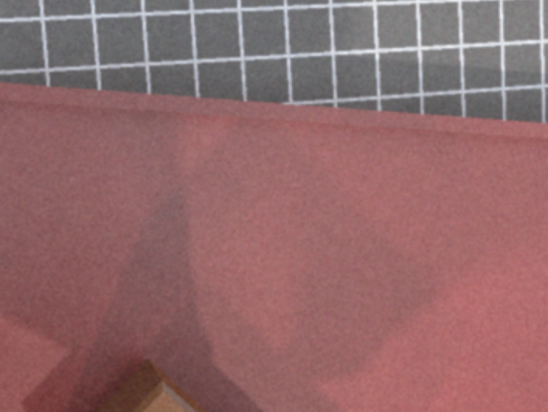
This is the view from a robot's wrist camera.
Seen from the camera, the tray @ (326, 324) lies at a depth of 190 mm.
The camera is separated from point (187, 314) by 182 mm.
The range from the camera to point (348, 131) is 187 mm.
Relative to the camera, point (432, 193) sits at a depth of 193 mm.
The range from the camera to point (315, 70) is 187 mm.
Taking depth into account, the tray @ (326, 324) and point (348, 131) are 37 mm apart.
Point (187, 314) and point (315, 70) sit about 52 mm from each other.
